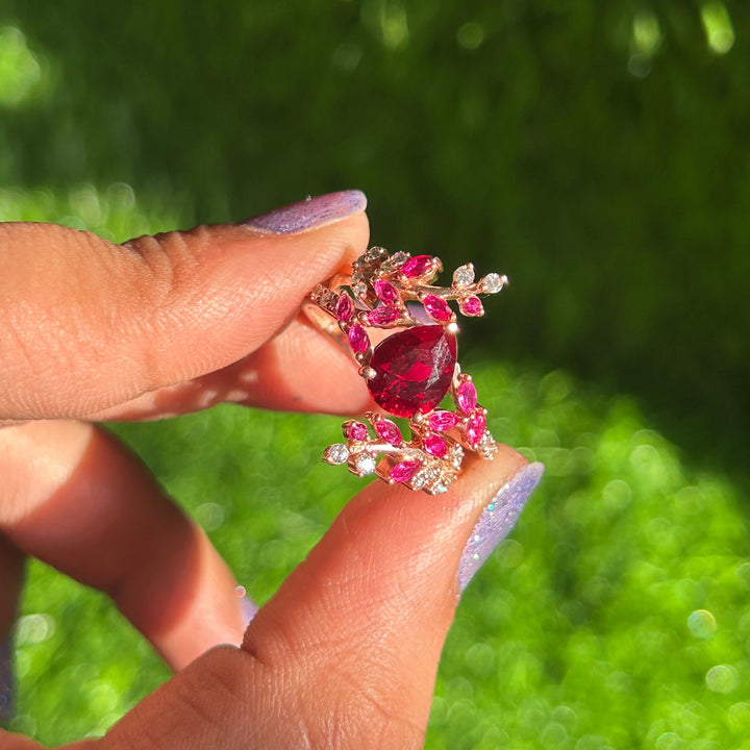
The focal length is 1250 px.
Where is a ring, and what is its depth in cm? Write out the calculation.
Location: (407, 366)
Edges: (384, 249), (424, 491)
Size in pixels = √((424 − 384)² + (491 − 249)²) = 245 px
Real size ≈ 2.5 cm
Depth = focal length × real size ÷ size in pixels = 1250 × 2.5 ÷ 245 = 12.8 cm
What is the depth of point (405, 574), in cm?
11.7
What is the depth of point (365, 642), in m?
0.115
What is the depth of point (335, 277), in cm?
13.3
